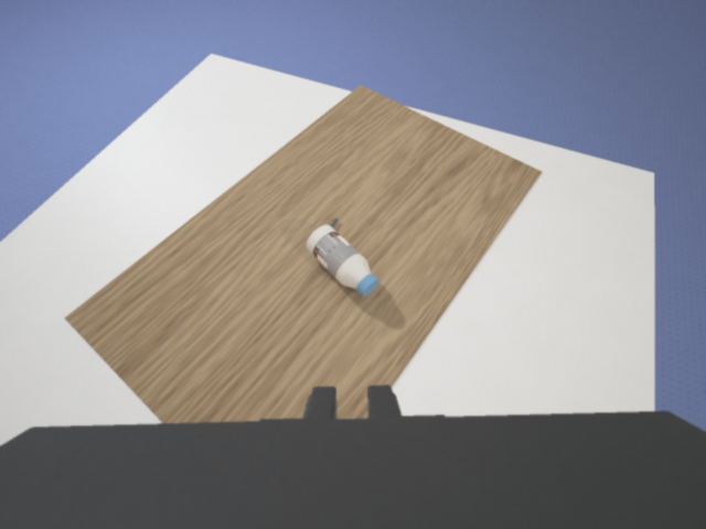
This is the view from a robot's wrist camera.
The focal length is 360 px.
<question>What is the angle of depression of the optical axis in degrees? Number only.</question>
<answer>60</answer>
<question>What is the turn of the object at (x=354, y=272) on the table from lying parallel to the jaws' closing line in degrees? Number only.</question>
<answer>49</answer>
